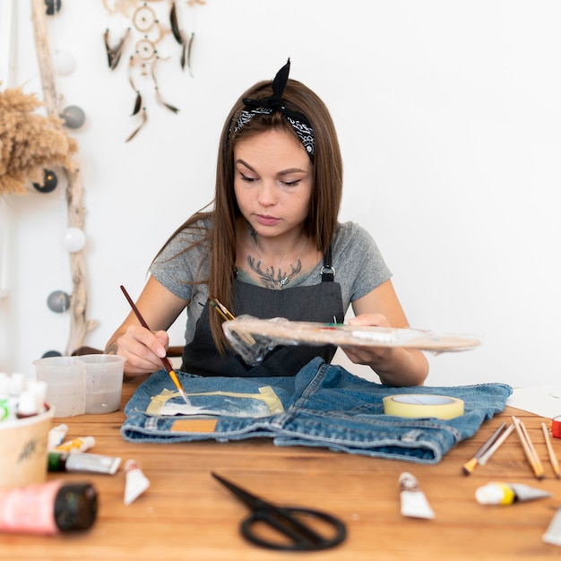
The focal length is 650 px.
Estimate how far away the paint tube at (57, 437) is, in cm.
82.4
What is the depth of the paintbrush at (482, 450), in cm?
80.1
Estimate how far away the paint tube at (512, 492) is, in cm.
64.6
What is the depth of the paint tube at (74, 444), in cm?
80.0
